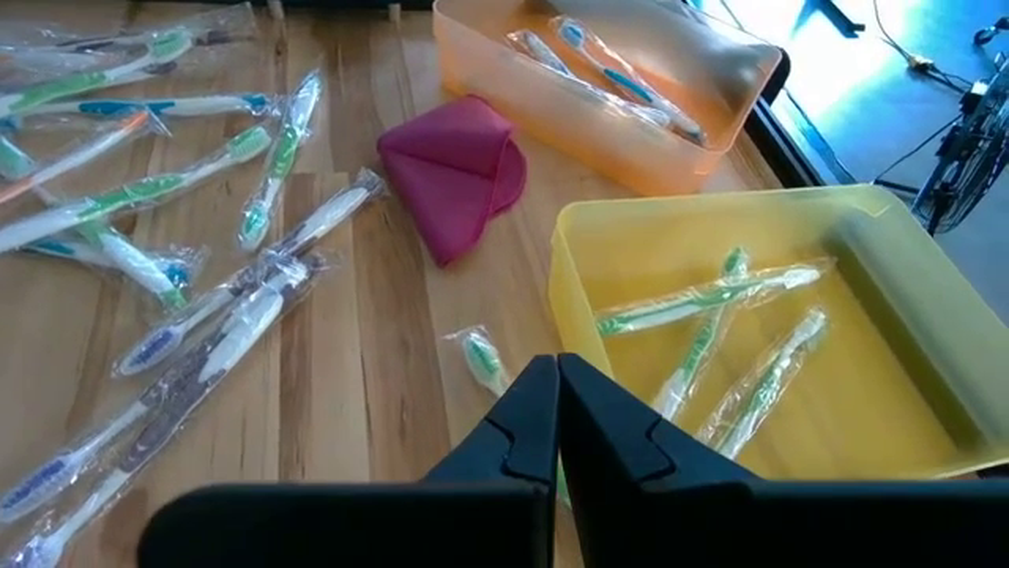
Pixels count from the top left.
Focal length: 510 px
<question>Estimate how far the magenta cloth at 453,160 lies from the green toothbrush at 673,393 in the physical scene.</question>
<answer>0.220 meters.</answer>
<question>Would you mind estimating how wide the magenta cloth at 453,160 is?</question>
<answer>0.095 meters.</answer>
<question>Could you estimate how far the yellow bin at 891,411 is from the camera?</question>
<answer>0.328 meters.</answer>
